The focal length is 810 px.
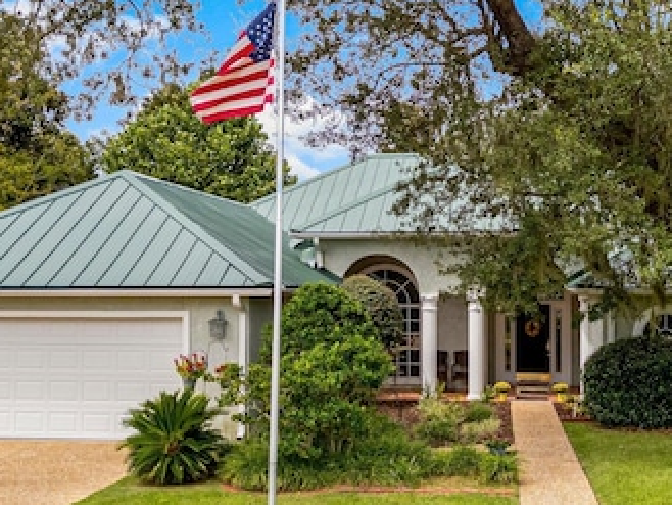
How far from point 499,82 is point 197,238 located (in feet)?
18.1

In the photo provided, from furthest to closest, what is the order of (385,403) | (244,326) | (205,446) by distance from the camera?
(385,403)
(244,326)
(205,446)

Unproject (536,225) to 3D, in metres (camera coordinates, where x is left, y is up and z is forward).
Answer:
(-3.05, 0.40, 12.16)

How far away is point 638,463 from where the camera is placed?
10.8m

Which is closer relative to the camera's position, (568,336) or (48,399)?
(48,399)

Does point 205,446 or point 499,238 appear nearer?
point 205,446

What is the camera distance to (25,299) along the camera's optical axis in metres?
13.3

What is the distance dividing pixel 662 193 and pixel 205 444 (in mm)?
7090

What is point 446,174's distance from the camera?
1280 cm

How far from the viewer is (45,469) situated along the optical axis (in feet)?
36.8

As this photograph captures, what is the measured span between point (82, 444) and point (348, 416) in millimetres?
5070

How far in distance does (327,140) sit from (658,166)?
512 centimetres

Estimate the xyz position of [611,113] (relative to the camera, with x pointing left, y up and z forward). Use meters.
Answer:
(-3.62, 1.82, 10.43)

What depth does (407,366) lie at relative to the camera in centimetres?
1952

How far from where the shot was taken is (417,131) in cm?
1274

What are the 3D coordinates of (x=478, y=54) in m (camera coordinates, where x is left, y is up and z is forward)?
(-2.14, 2.95, 12.09)

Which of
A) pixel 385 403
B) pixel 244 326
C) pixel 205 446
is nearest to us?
pixel 205 446

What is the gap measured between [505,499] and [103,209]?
9.36 m

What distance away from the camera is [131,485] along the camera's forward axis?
10.1 meters

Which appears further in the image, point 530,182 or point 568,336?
point 568,336

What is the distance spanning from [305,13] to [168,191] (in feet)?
19.2

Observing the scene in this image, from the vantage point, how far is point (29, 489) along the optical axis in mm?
10071

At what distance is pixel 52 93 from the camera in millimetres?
11042
